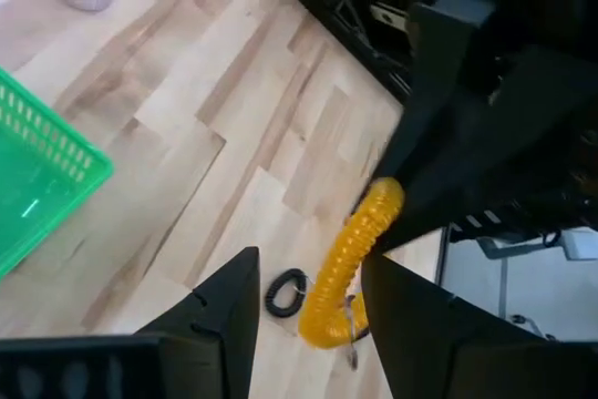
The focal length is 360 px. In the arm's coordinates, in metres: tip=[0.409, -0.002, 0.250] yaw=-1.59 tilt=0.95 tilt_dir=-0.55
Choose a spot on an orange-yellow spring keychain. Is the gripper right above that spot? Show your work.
Orange-yellow spring keychain: at (352, 261)
Going straight down, the gripper lands at: (127, 328)
Error right in the image ≈ 0.017 m
Error up in the image ≈ 0.004 m
Image right, in the arm's axes = (cos(yaw), sin(yaw)) = (cos(-1.59), sin(-1.59)) = (-0.019, -1.000)
Image up, in the arm's axes = (-sin(yaw), cos(yaw)) = (1.000, -0.019)
Move = error right × image right + error up × image up = 0.017 × (-0.019, -1.000) + 0.004 × (1.000, -0.019) = (0.004, -0.017) m
Target = tip + move = (0.409, -0.002) + (0.004, -0.017) = (0.413, -0.019) m
Length of the move = √(0.004² + (-0.017)²) = 0.017 m
Lined up (within 0.02 m)? 0.017 < 0.02, so yes
